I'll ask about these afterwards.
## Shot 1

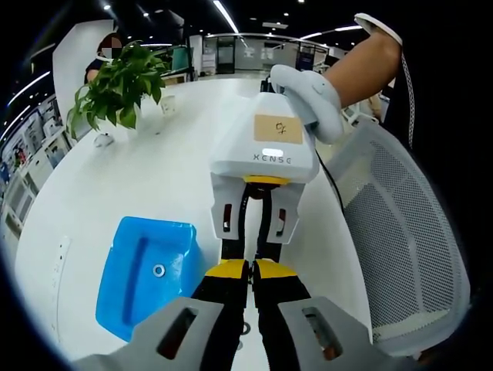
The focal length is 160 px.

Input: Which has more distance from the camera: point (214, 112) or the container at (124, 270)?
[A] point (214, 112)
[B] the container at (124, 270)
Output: [A] point (214, 112)
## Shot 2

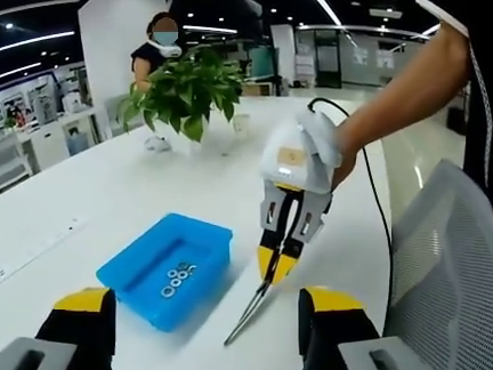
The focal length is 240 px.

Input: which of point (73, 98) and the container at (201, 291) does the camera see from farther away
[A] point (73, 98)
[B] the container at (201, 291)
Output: [A] point (73, 98)
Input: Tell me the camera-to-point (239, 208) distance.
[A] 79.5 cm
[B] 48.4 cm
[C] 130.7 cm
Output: [B] 48.4 cm
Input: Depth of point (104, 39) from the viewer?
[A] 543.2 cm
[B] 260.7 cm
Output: [B] 260.7 cm
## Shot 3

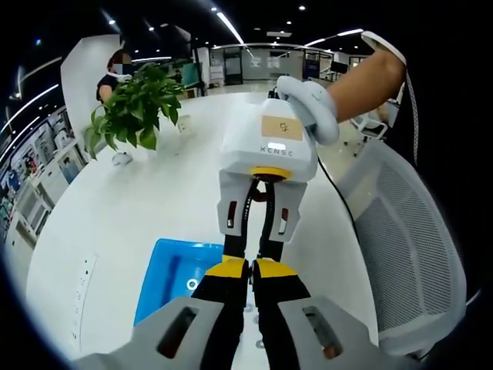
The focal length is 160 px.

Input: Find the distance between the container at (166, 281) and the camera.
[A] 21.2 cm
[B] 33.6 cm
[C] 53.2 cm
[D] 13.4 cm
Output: [A] 21.2 cm
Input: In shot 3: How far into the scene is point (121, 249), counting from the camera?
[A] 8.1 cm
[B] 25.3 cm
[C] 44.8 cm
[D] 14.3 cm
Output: [B] 25.3 cm
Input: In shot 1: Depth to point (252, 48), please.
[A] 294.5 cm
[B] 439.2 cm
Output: [B] 439.2 cm
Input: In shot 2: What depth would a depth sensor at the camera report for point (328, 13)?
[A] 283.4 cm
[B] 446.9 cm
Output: [B] 446.9 cm
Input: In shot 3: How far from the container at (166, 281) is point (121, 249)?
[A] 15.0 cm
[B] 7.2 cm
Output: [A] 15.0 cm
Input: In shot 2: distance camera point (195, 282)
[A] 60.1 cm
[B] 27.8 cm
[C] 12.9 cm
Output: [B] 27.8 cm
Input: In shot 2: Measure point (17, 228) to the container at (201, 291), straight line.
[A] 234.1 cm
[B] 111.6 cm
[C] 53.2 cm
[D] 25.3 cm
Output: [C] 53.2 cm
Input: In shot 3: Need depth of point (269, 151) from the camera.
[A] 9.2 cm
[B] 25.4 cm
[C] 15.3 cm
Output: [A] 9.2 cm
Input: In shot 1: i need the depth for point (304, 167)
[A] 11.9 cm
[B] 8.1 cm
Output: [B] 8.1 cm
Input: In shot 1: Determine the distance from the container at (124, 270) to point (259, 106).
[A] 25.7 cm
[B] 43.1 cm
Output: [A] 25.7 cm
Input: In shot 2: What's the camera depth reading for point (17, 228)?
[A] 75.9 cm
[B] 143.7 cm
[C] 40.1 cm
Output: [C] 40.1 cm
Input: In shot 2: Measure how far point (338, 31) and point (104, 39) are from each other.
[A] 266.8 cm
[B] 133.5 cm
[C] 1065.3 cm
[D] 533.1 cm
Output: [D] 533.1 cm
